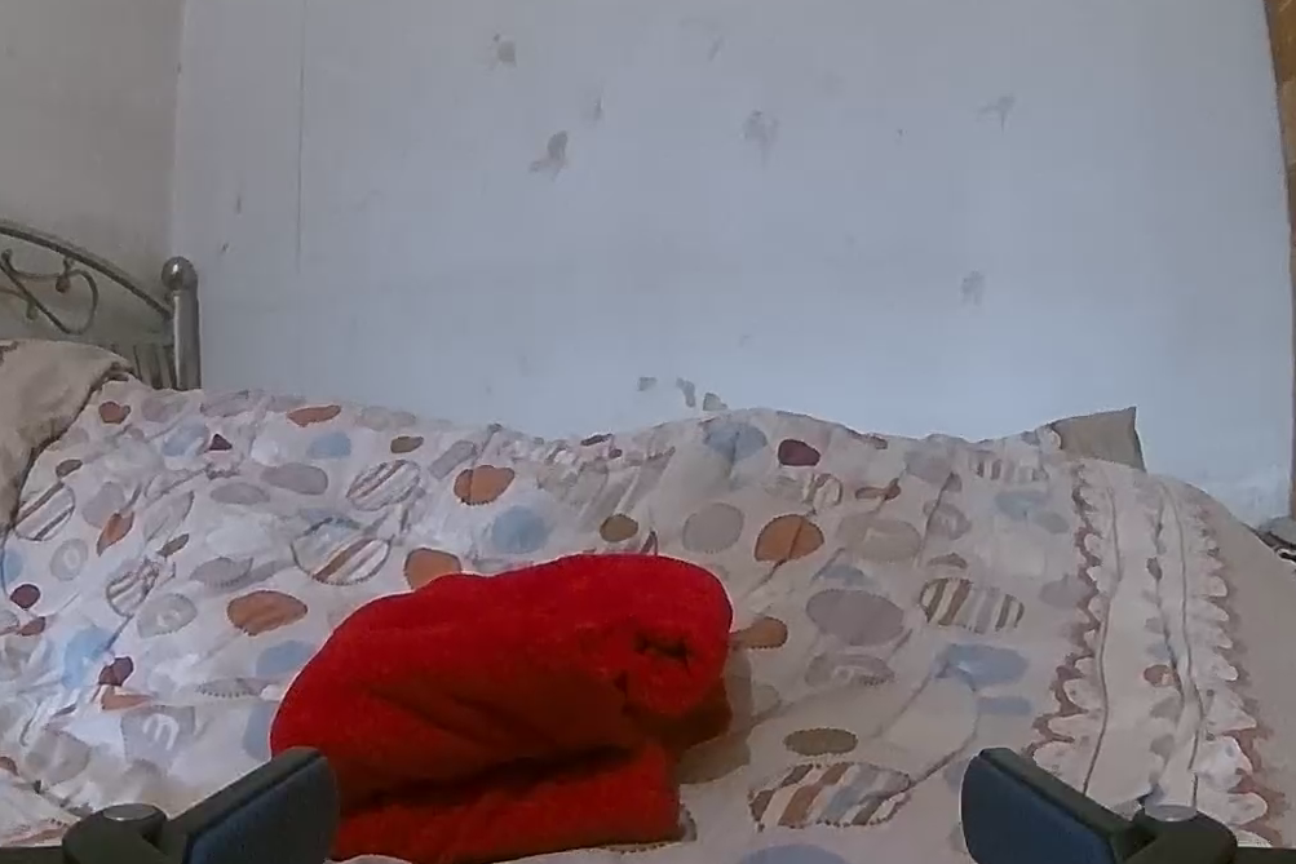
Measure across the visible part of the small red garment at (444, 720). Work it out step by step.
Real span: about 21.8 cm
Opposite edges: (270, 743), (721, 685)
Span in pixels = sqrt((721 - 270)^2 + (743 - 685)^2) = 455 px
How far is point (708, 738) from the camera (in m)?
0.505
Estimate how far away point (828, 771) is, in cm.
46.5
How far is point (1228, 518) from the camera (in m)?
0.814
